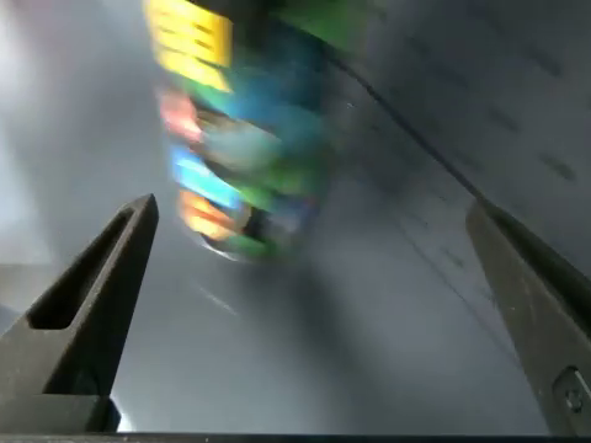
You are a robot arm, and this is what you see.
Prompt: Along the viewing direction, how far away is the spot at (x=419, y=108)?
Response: 177 mm

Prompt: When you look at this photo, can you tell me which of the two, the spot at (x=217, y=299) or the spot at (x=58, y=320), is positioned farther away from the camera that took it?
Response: the spot at (x=217, y=299)

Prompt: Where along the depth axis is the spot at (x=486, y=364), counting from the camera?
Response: 206 mm

